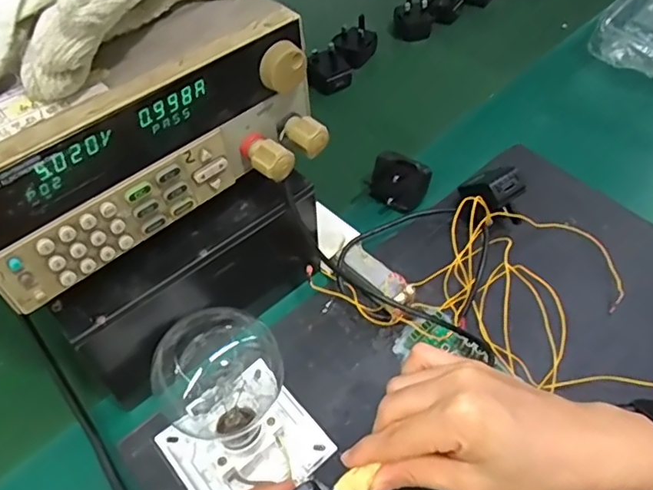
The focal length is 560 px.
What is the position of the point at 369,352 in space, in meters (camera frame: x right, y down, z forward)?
(0.033, 0.081, 0.422)

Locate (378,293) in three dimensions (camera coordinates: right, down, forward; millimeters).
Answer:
(40, 37, 429)

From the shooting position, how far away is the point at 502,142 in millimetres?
601

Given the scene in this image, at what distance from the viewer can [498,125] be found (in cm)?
59.5

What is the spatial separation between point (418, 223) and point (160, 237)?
22.4cm

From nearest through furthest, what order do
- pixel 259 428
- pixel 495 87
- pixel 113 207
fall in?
pixel 113 207
pixel 259 428
pixel 495 87

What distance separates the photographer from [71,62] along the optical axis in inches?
10.31

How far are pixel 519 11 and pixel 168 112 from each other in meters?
0.57

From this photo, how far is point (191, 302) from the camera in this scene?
0.43 m

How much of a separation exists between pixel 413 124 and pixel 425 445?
44.8 centimetres

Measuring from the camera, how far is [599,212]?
0.50 m

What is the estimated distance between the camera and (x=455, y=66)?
1.983 feet

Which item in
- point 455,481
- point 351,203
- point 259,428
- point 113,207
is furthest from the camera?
point 351,203

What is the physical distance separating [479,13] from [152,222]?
1.949ft

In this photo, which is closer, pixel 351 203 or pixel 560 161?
pixel 351 203

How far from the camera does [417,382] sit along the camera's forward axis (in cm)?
29.2

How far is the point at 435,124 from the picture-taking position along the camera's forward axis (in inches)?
24.82

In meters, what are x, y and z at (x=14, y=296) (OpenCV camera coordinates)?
(-0.162, 0.027, 0.297)

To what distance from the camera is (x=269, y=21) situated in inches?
12.71

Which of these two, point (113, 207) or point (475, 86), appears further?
point (475, 86)

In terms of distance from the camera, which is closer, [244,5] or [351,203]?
[244,5]

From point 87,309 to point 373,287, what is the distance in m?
0.20

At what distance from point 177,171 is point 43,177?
70 millimetres
